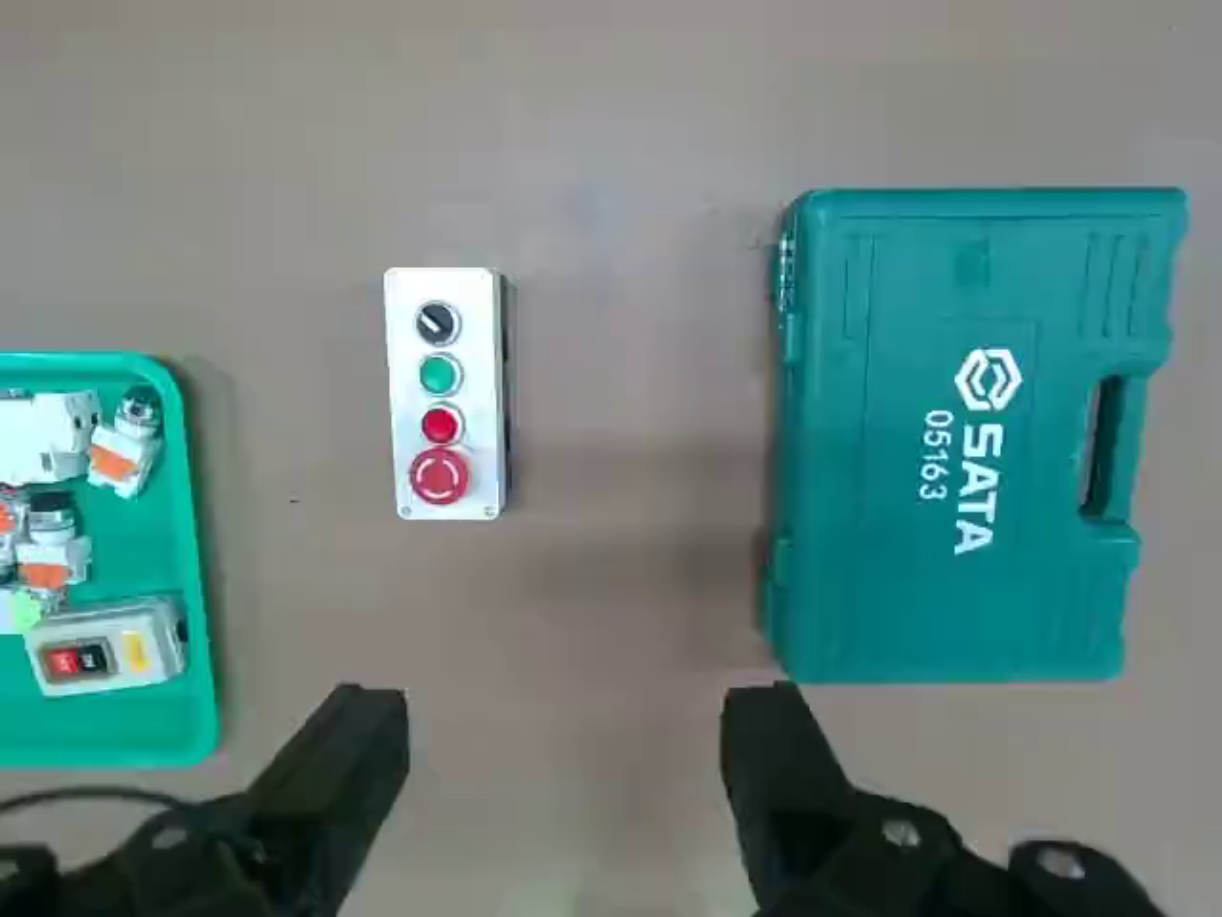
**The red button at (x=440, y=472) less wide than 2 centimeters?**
No.

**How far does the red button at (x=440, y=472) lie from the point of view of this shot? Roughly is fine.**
49 centimeters.

